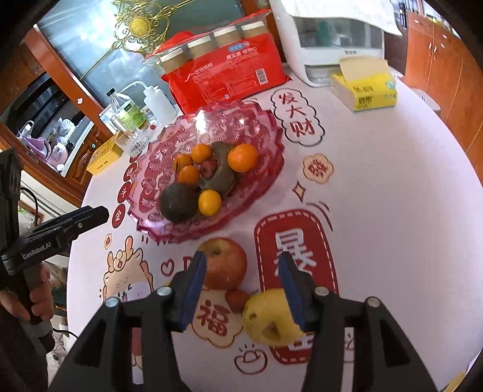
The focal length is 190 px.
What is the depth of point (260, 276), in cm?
22.7
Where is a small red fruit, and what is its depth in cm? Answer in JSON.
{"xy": [237, 300], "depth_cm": 19.5}
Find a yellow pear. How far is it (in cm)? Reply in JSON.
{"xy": [270, 317], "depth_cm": 15.3}
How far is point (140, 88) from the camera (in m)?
0.439
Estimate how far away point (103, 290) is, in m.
0.297
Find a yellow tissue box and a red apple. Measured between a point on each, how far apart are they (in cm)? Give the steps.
Yellow tissue box: pixel (364, 87), depth ≈ 24.9 cm
Red apple: pixel (225, 262), depth ≈ 19.5 cm
Offset in the image plane ≈ 39.8 cm
Depth offset = 24.9 - 19.5 = 5.4 cm
Straight-line distance = sqrt(offset in the image plane^2 + depth offset^2) = sqrt(39.8^2 + 5.4^2) = 40.2 cm
